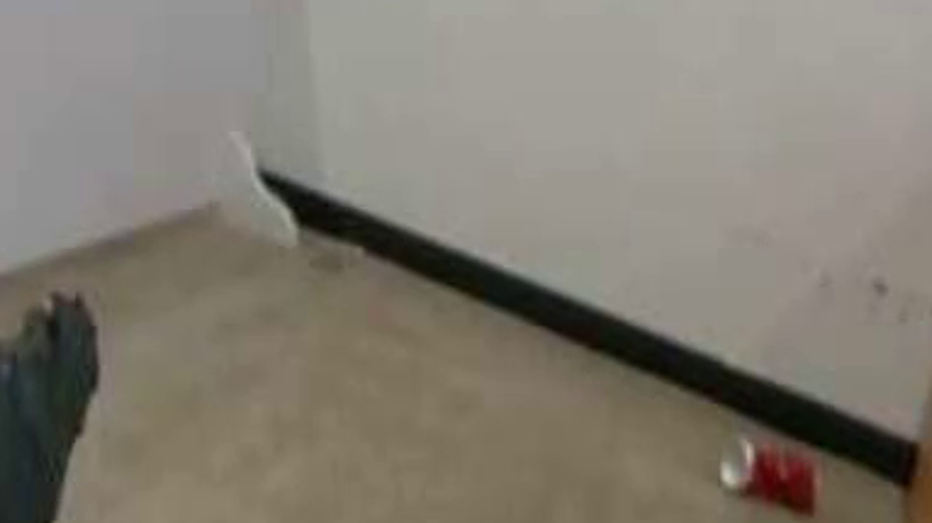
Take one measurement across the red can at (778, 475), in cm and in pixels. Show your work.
True span ≈ 11.8 cm
Edge pixels: (722, 458), (816, 487)
Apparent span = √((816 - 722)² + (487 - 458)²) = 98 px
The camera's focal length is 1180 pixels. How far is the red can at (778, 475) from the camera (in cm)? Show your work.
Distance from the camera = focal length × true span / apparent span = 1180 × 11.8 / 98 = 142.1 cm
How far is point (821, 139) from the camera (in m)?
1.644
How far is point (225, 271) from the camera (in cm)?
163.1
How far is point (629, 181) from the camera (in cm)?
173.0
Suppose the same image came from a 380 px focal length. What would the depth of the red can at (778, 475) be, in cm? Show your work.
Distance from the camera = focal length × true span / apparent span = 380 × 11.8 / 98 = 45.8 cm
